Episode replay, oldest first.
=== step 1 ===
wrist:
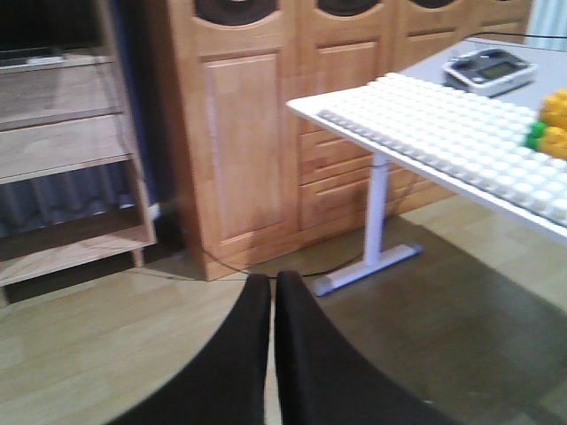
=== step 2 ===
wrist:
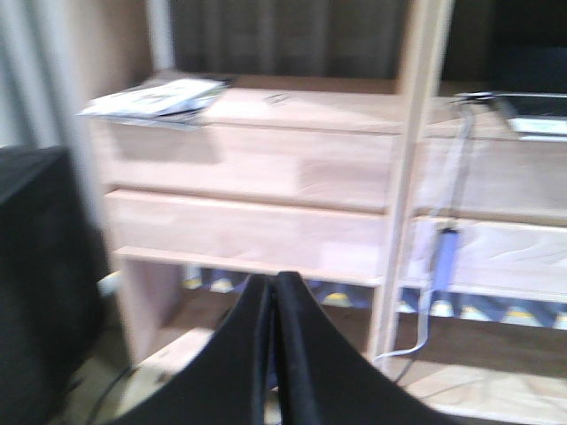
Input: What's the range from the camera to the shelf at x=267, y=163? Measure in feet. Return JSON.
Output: {"result_ft": 2.6}
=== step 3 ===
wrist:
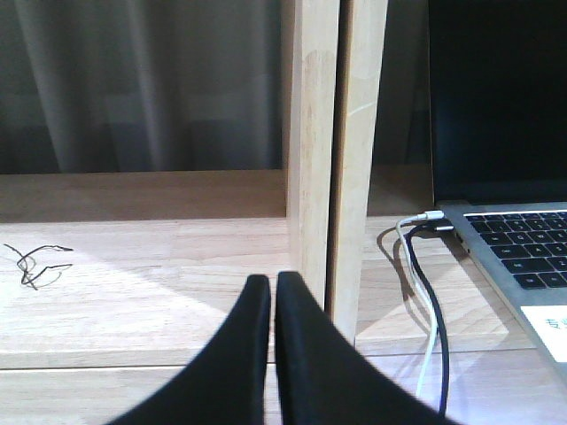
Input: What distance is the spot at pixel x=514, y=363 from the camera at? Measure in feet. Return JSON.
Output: {"result_ft": 1.1}
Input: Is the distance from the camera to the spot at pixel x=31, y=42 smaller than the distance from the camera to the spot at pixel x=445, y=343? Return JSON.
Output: {"result": false}
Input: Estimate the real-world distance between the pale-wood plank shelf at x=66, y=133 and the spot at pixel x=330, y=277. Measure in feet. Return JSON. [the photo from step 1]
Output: {"result_ft": 3.1}
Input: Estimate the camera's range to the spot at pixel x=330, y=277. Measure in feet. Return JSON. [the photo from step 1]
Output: {"result_ft": 4.9}
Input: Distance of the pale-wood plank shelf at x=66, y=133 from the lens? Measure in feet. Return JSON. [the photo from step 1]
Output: {"result_ft": 4.3}
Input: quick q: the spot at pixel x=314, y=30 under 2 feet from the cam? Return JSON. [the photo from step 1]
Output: {"result": false}
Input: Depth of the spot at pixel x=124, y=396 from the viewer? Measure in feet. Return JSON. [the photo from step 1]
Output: {"result_ft": 3.8}
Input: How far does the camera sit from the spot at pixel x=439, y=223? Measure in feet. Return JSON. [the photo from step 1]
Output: {"result_ft": 6.0}
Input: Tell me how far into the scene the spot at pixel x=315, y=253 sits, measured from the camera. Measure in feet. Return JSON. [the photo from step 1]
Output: {"result_ft": 5.5}
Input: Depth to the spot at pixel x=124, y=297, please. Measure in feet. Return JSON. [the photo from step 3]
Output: {"result_ft": 1.2}
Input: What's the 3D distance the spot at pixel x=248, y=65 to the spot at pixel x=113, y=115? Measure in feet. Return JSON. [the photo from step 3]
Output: {"result_ft": 0.7}
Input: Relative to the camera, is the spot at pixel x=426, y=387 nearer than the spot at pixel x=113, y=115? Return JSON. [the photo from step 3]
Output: {"result": true}
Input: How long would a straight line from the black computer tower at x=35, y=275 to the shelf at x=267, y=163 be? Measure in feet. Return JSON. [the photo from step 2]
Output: {"result_ft": 2.0}
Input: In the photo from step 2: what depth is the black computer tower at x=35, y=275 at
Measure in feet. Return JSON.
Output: {"result_ft": 3.3}
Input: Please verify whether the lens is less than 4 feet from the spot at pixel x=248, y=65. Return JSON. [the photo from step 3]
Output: {"result": true}
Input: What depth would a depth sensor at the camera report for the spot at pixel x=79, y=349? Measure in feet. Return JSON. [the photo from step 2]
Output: {"result_ft": 4.0}
